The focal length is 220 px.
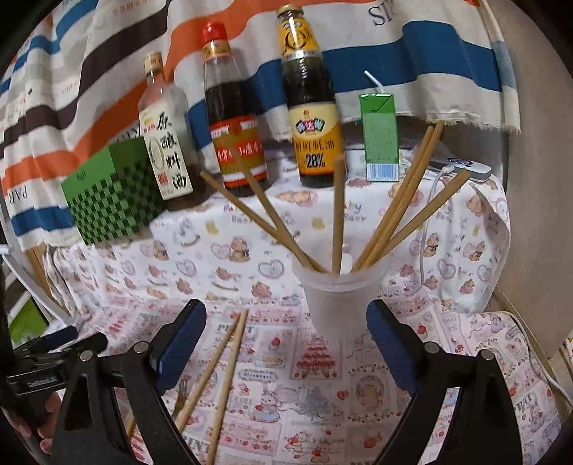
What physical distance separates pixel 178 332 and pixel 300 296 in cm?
24.5

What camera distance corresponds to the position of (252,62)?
0.721 ft

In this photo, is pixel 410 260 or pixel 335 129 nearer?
pixel 335 129

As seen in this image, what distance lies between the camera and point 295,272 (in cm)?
21.2

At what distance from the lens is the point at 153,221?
0.921 feet

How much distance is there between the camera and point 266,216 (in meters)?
0.259

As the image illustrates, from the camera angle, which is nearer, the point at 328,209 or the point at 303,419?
the point at 303,419

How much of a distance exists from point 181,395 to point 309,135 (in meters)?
0.328

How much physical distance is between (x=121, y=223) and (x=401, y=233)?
342 millimetres

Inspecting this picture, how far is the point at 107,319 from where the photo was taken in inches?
12.09

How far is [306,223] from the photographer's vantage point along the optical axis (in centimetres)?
25.9

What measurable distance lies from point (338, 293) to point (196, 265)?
0.713 feet

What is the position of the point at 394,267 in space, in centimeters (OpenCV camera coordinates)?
(15.0, 3.7, 27.9)

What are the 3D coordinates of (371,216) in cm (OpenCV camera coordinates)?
(9.9, -2.9, 24.2)

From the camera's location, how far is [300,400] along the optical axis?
0.172 meters

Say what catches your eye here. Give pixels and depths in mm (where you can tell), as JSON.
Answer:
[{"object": "translucent cup", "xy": [337, 304], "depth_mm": 196}, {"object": "striped cloth", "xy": [394, 57]}, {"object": "green carton", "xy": [381, 140], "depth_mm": 214}, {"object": "green checkered box", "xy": [115, 200], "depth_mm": 233}]

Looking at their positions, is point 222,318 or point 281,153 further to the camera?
point 281,153

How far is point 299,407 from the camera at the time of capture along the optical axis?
0.164 m
